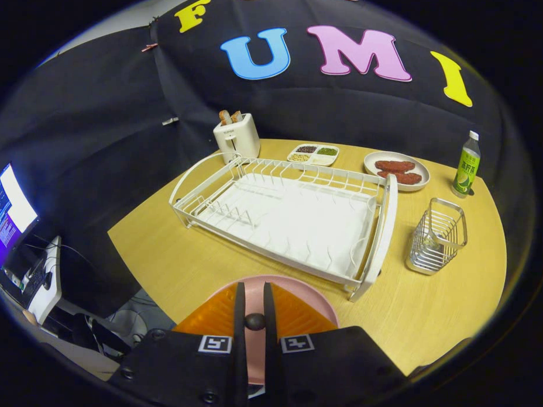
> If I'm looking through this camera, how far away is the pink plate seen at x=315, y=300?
About 20.8cm.
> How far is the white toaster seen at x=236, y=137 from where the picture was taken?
About 54.3cm.
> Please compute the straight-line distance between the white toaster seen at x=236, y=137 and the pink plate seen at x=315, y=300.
About 52.3cm.
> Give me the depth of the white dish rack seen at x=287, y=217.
About 37.6cm.
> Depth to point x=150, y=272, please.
About 31.9cm.
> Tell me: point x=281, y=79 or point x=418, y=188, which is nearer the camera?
Point x=418, y=188.
